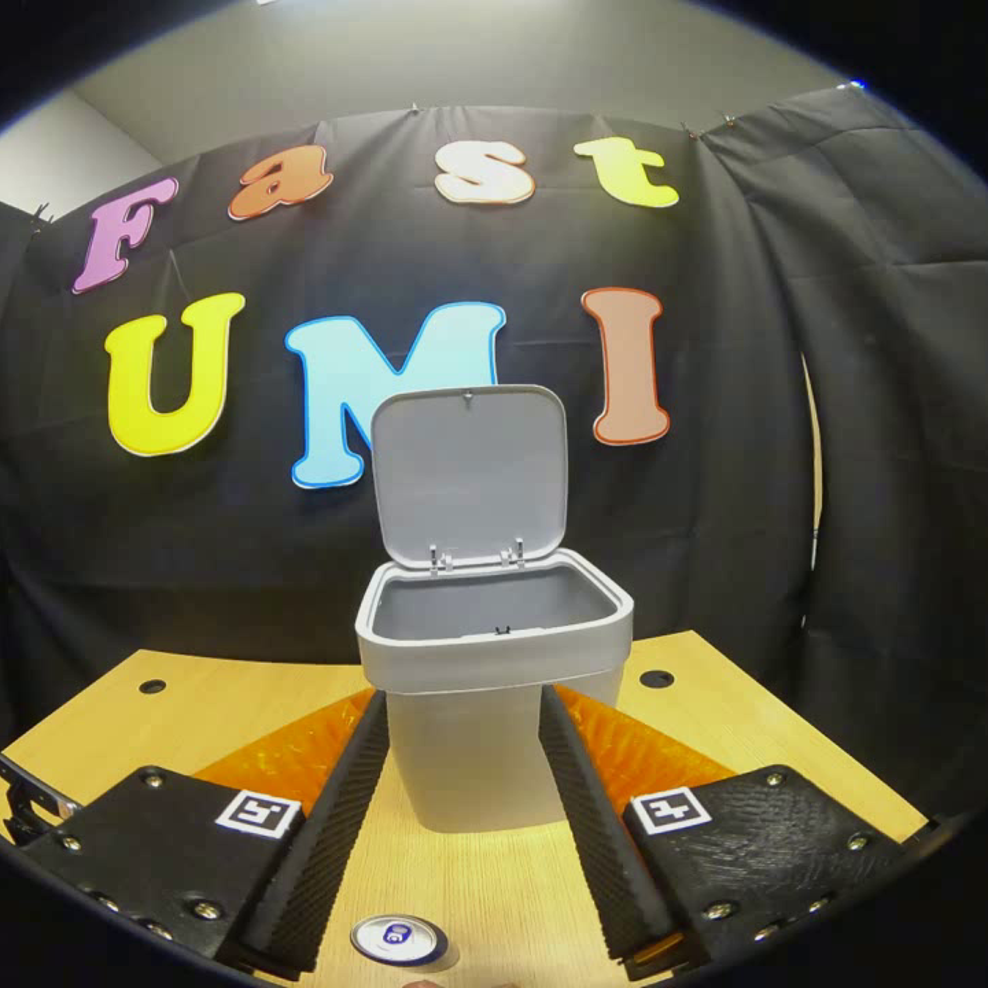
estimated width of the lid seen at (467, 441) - 192 millimeters
